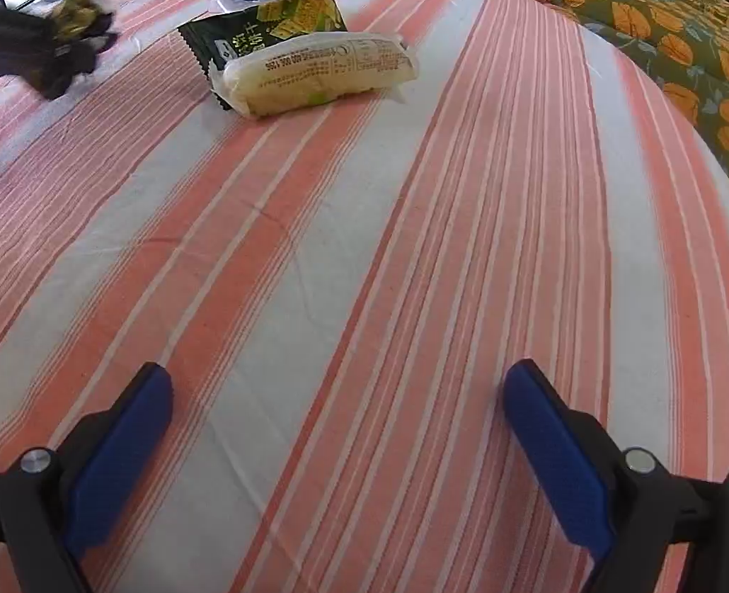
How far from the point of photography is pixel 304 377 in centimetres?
11.8

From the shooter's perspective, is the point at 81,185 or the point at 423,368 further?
the point at 81,185

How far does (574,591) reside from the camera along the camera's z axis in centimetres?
8.6

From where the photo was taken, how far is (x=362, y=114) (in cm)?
18.5

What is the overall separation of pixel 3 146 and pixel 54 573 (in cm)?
23.7

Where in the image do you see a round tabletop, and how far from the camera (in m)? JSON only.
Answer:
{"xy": [405, 225], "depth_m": 0.150}

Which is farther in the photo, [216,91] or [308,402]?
[216,91]

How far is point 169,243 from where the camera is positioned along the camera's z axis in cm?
14.0

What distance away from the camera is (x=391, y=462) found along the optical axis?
0.348 feet

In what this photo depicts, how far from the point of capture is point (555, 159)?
17.7 centimetres

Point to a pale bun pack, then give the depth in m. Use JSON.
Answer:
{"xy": [320, 73], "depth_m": 0.170}

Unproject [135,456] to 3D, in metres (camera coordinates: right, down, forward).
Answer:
(-0.053, 0.039, 0.089)

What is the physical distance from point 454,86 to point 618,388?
16.7 cm

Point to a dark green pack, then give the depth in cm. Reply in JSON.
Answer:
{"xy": [265, 23], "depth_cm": 18.7}

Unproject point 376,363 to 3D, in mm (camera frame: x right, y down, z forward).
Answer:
(4, 19, 121)

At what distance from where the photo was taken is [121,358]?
0.377 ft

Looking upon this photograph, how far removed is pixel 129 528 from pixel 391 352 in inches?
3.44

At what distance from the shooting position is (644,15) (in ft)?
1.068

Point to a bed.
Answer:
[690, 21]

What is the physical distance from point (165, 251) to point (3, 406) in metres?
0.079
